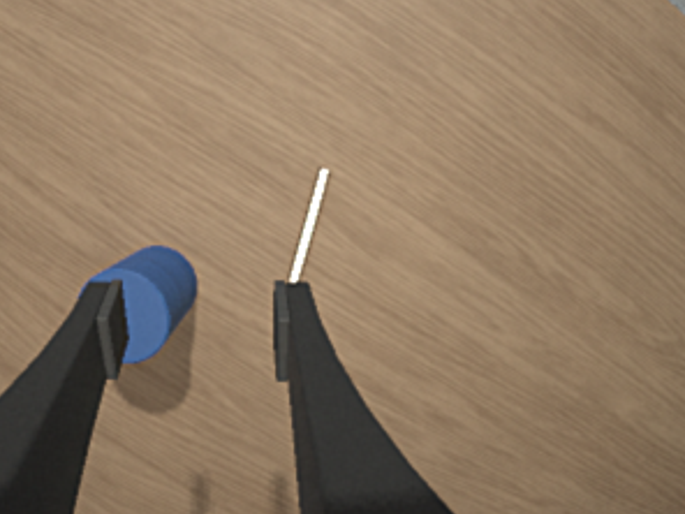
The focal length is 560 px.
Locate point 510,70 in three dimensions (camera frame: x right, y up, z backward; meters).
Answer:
(0.094, 0.098, -0.284)

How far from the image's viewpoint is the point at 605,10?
28.2 cm

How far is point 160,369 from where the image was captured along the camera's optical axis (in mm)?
299

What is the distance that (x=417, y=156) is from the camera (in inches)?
11.35

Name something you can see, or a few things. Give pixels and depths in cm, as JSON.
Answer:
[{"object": "cylinder", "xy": [151, 297], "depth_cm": 22.4}]

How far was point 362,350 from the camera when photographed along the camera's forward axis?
1.001ft

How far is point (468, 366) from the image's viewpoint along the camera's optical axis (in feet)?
1.023

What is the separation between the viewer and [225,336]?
29.8 cm

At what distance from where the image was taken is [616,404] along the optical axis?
1.070 ft

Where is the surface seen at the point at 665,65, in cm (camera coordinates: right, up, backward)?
(20.4, 10.5, -29.1)

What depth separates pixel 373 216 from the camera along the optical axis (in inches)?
11.50
